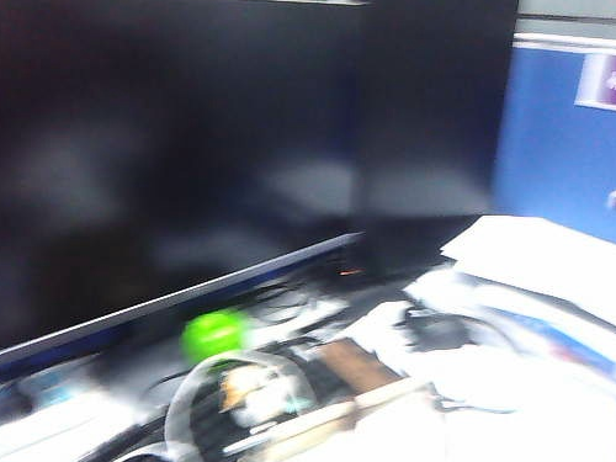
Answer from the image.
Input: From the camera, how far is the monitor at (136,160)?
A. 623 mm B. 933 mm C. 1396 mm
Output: A
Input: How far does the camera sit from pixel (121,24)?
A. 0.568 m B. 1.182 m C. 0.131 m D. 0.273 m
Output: A
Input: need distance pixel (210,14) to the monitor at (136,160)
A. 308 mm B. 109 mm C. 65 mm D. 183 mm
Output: D
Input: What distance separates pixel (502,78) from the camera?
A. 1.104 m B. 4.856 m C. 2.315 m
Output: A
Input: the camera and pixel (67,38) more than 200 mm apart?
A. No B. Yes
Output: B
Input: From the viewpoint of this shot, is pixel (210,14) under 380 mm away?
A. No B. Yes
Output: A
